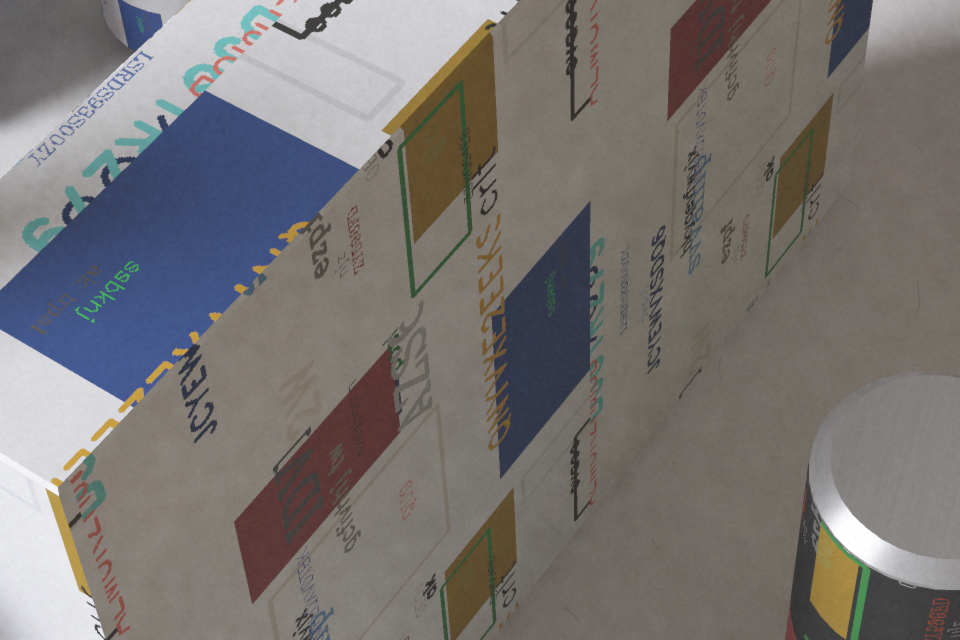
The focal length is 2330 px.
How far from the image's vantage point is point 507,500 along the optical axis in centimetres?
56.6

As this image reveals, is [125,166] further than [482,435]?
No

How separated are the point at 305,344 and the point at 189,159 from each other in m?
0.041

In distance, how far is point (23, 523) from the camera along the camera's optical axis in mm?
402

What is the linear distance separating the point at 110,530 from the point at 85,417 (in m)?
0.023

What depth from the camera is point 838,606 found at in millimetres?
482

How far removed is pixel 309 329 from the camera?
1.420ft

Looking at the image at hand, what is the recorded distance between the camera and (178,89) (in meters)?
0.437

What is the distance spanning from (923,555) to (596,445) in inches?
6.19

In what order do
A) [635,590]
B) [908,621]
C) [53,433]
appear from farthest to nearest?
[635,590] > [908,621] > [53,433]

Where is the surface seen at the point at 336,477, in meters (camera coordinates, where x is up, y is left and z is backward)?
(-0.032, 0.029, -0.473)

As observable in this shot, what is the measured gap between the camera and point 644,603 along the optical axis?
60.8 centimetres

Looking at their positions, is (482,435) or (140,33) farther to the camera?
(140,33)

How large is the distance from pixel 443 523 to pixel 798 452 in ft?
0.454

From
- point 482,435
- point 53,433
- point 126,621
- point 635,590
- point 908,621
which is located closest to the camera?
point 53,433

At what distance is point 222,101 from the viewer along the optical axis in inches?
17.10

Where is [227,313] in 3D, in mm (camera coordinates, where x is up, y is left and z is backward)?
(1, 44, -404)

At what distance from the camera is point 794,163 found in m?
0.640

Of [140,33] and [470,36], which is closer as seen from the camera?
[470,36]

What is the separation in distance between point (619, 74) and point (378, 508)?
0.107m

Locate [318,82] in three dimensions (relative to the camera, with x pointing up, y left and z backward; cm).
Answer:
(4.4, 3.0, -43.6)

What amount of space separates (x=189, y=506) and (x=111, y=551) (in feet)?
0.072

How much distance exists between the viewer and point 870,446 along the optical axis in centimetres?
47.4
